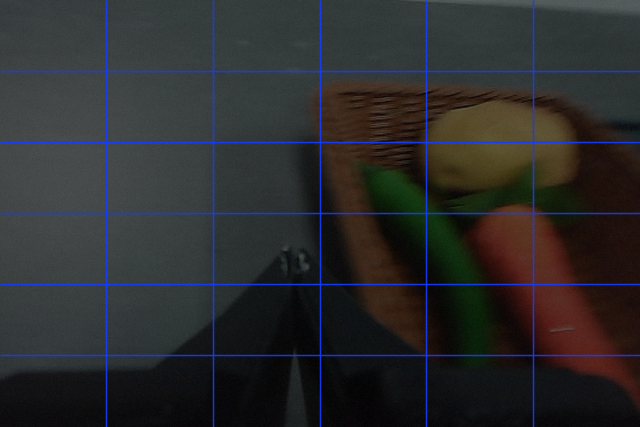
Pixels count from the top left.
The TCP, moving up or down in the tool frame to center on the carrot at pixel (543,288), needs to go 7.3 centimetres down.
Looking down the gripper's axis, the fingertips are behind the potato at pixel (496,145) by 18.5 centimetres.
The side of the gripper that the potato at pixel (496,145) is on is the right.
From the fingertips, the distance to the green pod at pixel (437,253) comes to 15.3 centimetres.
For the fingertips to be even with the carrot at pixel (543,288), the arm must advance 10.0 centimetres.
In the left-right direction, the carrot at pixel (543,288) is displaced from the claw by 11.7 centimetres right.
